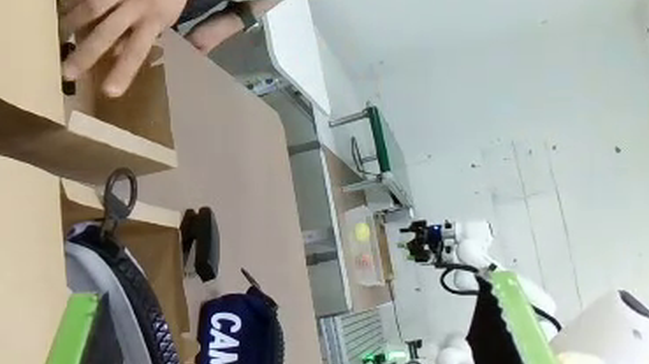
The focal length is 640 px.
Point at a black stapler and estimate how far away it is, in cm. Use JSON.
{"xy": [201, 241], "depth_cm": 74.8}
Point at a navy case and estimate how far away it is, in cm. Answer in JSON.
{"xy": [227, 357], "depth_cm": 73.2}
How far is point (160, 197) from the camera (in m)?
0.725
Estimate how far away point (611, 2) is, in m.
3.493
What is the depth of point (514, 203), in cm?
353.9
